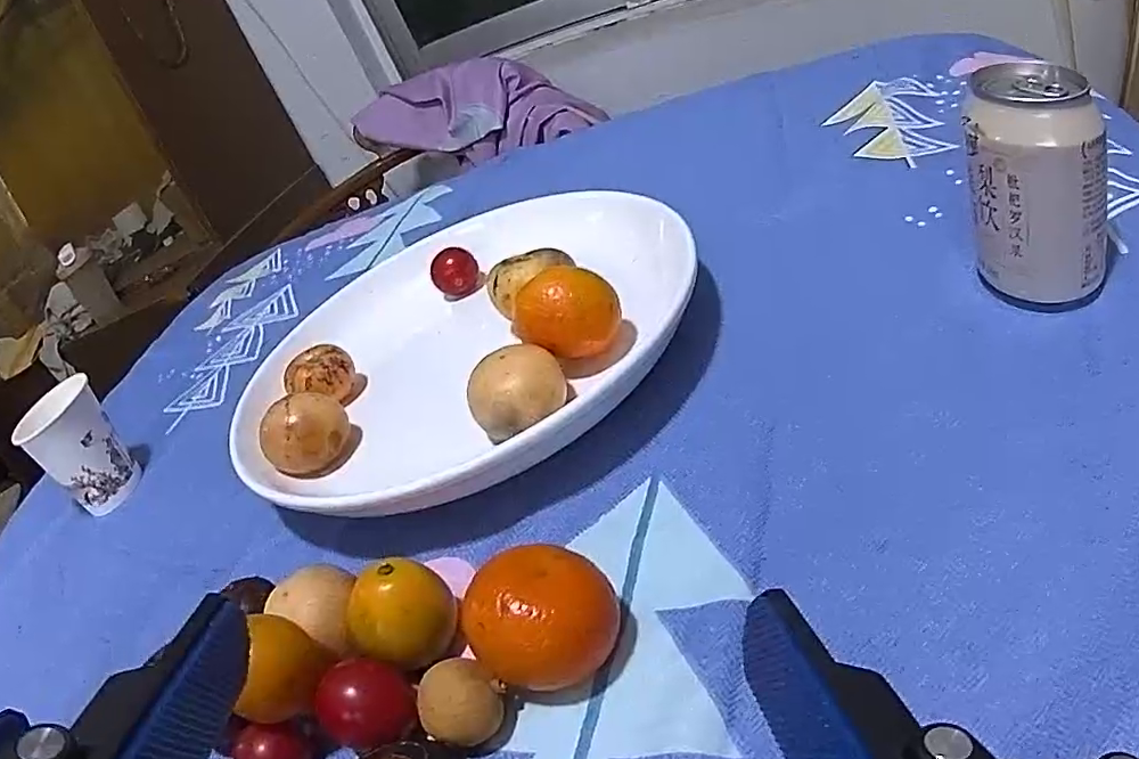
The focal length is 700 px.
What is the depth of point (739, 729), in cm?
16.9
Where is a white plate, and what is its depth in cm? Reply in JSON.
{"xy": [421, 454], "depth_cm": 32.2}
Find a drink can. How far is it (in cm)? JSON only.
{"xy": [1035, 130], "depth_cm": 18.4}
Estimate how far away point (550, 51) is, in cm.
129.1
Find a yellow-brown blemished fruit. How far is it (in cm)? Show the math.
Location: (516, 388)
Edge pixels: (471, 413), (557, 361)
Size in the image = √((557 − 471)² + (413 − 361)²) = 100 px
Real size ≈ 4.0 cm
Distance from the camera = focal length × real size / size in the image = 700 × 4.0 / 100 = 28.0 cm
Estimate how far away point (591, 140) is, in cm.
56.3
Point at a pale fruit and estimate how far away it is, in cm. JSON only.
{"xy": [313, 593], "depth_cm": 24.0}
